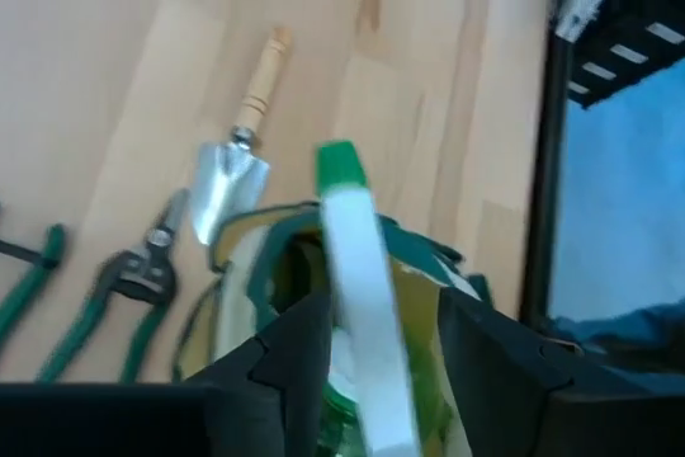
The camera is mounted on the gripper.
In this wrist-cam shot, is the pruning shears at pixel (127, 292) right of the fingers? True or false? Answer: false
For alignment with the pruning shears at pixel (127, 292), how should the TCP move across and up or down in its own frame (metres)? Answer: left by 0.145 m, then down by 0.065 m
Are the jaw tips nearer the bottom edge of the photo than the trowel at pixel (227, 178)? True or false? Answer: true
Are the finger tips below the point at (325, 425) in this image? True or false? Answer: false
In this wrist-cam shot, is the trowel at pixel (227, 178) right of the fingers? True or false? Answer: false
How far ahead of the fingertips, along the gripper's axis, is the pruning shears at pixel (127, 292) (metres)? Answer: 0.126 m
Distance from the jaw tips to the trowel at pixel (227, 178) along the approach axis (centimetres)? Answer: 18.1 cm
